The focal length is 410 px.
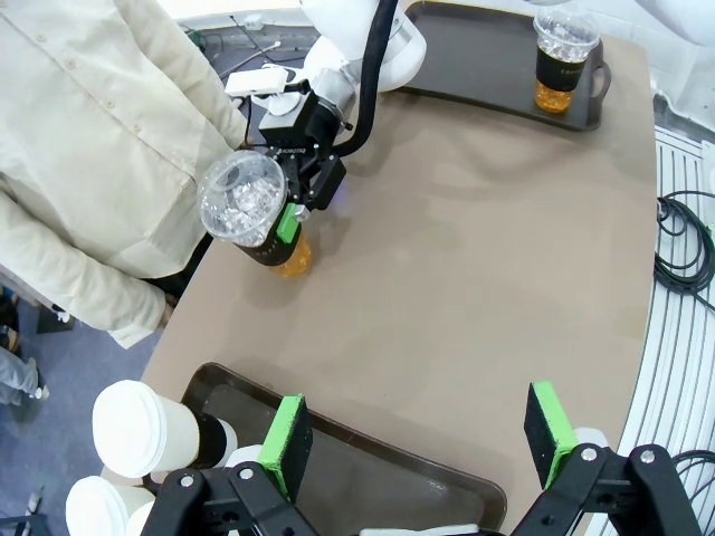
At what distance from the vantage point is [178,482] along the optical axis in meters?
0.083

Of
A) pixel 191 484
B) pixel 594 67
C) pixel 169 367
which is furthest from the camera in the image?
pixel 594 67

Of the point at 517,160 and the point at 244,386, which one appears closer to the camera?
the point at 244,386

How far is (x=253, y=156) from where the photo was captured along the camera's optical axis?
0.389 m

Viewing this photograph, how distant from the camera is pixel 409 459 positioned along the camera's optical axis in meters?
0.387

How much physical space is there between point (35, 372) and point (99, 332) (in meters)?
0.515

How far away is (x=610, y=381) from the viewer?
385 mm

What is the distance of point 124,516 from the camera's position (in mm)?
276

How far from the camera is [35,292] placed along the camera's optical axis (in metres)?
1.520

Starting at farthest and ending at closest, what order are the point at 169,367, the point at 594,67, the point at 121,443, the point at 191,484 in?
1. the point at 594,67
2. the point at 169,367
3. the point at 121,443
4. the point at 191,484

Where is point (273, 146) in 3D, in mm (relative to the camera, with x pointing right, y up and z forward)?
(-99, 151, 457)

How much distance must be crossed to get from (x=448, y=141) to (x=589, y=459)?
0.542 metres

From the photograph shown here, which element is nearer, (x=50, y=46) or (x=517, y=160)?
(x=50, y=46)

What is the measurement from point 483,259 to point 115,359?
1.663 metres

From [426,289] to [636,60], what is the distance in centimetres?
62.2

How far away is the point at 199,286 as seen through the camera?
0.549m

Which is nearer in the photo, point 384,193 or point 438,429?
point 438,429

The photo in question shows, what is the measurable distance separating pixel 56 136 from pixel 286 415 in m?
0.515

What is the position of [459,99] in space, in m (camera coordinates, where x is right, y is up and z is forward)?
(0.159, 0.268, 0.571)

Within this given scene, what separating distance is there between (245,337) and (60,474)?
1746 mm

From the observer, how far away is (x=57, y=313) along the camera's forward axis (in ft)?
5.433

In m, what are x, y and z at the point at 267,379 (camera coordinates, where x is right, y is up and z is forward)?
(-0.108, -0.128, 0.473)

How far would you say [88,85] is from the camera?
407mm
